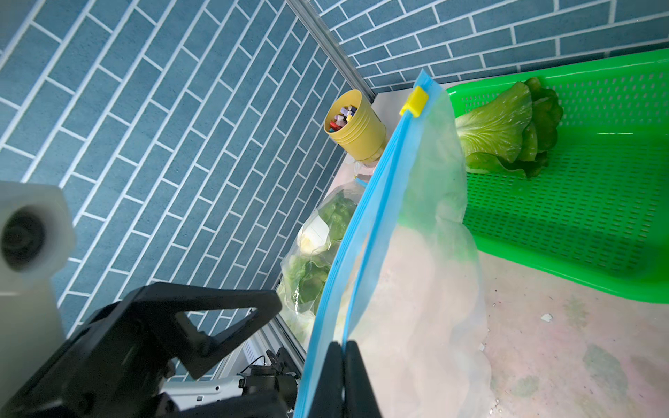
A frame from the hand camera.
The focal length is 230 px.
Prompt: In this picture, how far from the camera is the point at [175, 143]?
Response: 535 millimeters

Prompt: In this picture, how far from the camera is the point at [318, 74]?
Response: 704 millimeters

Prompt: In this picture, how far from the camera is the point at [559, 404]?
Response: 279 millimeters

Prompt: In this picture, how far from the camera is the point at [313, 57]?
Response: 680 millimeters

Prompt: In this picture, how far from the camera is the point at [113, 259]?
Response: 518 millimeters

Prompt: In this picture, how far from the camera is the point at [591, 247]?
Response: 307 millimeters

Prompt: Depth estimate for the point at [599, 206], please.
Response: 318 millimeters

